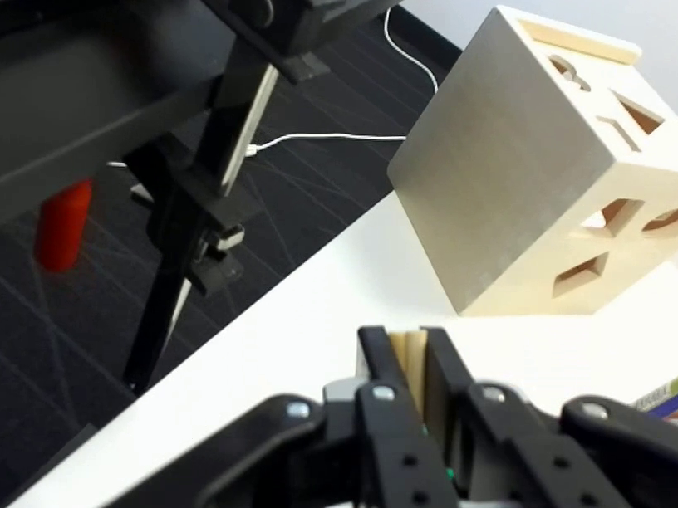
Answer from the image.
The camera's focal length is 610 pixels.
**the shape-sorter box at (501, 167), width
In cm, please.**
20.8

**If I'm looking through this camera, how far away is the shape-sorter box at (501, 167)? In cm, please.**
37.8

